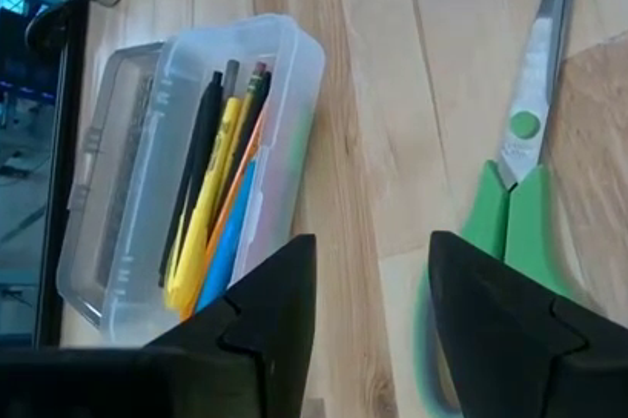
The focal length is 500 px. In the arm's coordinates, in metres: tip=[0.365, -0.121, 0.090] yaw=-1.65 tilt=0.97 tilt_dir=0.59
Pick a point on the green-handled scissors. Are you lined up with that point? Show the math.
Green-handled scissors: at (509, 222)
Going straight down, the gripper lands at: (546, 294)
Offset right in the picture ≈ -0.007 m
Offset up in the picture ≈ 0.027 m
Picture right, in the arm's axes = (cos(yaw), sin(yaw)) = (cos(-1.65), sin(-1.65)) = (-0.079, -0.997)
Picture up, in the arm's axes = (-sin(yaw), cos(yaw)) = (0.997, -0.079)
Move = offset right · picture right + offset up · picture up = -0.007 · (-0.079, -0.997) + 0.027 · (0.997, -0.079) = (0.027, 0.005) m
Goal = tip + move = (0.365, -0.121) + (0.027, 0.005) = (0.392, -0.116) m
Length of the move = √(0.027² + 0.005²) = 0.027 m
Lined up (within 0.02 m)? 0.027 ≥ 0.02, so no
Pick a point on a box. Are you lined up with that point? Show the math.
Box: at (290, 51)
Going straight down, the gripper lands at: (546, 294)
Offset right in the picture ≈ -0.098 m
Offset up in the picture ≈ 0.129 m
Picture right, in the arm's axes = (cos(yaw), sin(yaw)) = (cos(-1.65), sin(-1.65)) = (-0.079, -0.997)
Picture up, in the arm's axes = (-sin(yaw), cos(yaw)) = (0.997, -0.079)
Move = offset right · picture right + offset up · picture up = -0.098 · (-0.079, -0.997) + 0.129 · (0.997, -0.079) = (0.136, 0.088) m
Goal = tip + move = (0.365, -0.121) + (0.136, 0.088) = (0.501, -0.033) m
Length of the move = √(0.136² + 0.088²) = 0.162 m
Lined up (within 0.02 m)? 0.162 ≥ 0.02, so no
